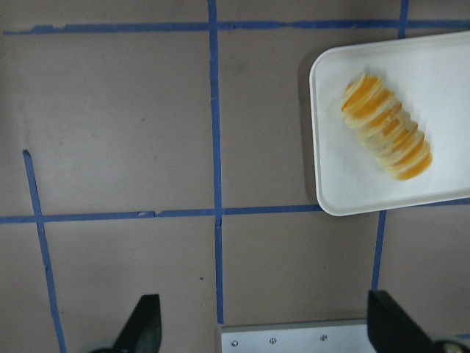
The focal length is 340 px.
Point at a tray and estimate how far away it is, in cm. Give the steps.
Pixel: (440, 81)
Edge pixels: (387, 41), (400, 206)
Span in pixels = √((400 − 387)² + (206 − 41)²) = 166 px
True span ≈ 22.7 cm
Depth = focal length × true span ÷ span in pixels = 340 × 22.7 ÷ 166 = 46.5 cm
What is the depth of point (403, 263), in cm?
52.1
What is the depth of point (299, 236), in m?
0.50
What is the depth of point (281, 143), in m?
0.46
